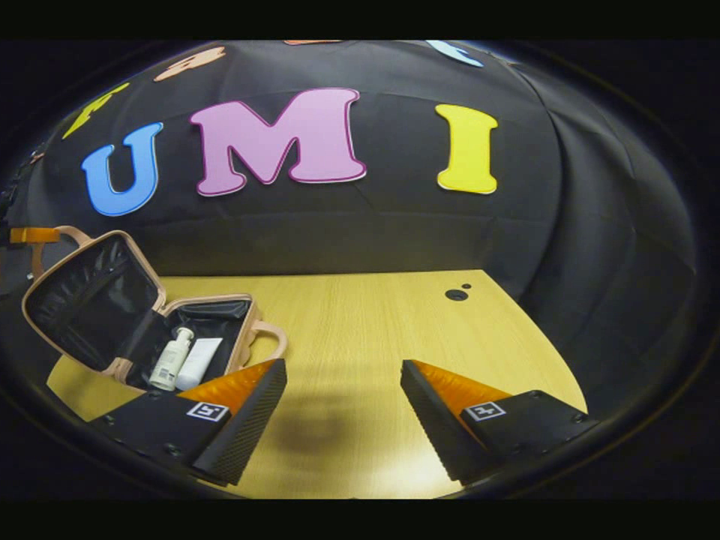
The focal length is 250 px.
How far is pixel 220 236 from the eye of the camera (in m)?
0.51

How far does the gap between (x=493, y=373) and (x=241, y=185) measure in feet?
2.09

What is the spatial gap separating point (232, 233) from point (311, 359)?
0.38m

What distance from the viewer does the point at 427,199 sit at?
511 mm

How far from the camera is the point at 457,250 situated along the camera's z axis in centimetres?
60.1

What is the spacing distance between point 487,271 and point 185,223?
85.4 cm

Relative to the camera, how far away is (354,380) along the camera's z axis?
1.065 feet

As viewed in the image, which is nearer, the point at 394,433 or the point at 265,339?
the point at 394,433

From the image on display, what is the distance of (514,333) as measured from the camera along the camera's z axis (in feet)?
1.32

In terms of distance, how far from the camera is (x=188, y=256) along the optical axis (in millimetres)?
530

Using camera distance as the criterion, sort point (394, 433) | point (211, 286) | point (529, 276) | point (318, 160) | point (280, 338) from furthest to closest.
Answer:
point (529, 276)
point (211, 286)
point (318, 160)
point (280, 338)
point (394, 433)

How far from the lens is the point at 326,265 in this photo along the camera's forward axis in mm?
597

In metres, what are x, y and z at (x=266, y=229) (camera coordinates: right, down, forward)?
(-0.215, -0.107, 0.515)

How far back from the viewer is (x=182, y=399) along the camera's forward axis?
2.60 inches

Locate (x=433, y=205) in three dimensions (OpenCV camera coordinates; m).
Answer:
(0.175, -0.170, 0.522)

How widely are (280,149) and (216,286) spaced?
43.2cm

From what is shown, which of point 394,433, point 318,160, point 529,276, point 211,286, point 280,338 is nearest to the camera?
point 394,433

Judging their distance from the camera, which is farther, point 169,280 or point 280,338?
point 169,280

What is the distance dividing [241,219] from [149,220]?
11.56 inches

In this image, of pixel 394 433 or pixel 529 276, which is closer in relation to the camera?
pixel 394 433

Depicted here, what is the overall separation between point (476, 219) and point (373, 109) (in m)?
0.39

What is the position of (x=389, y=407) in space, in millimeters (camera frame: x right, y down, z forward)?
(46, 215, 277)

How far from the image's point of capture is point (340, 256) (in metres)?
0.58
